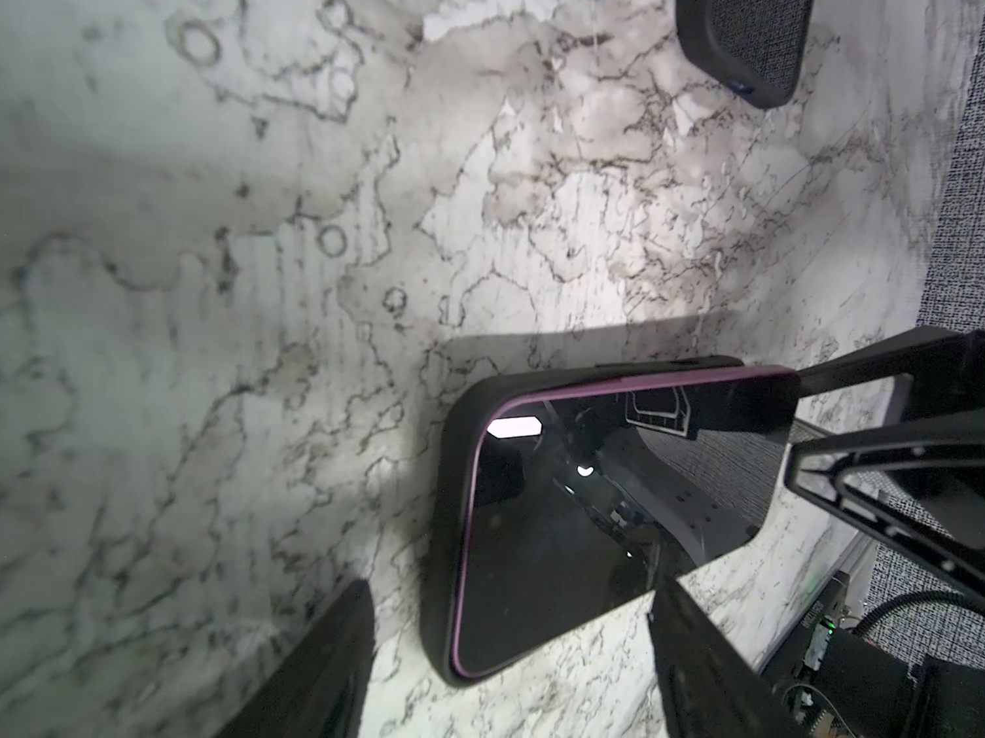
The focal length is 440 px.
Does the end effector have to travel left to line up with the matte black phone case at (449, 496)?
Yes.
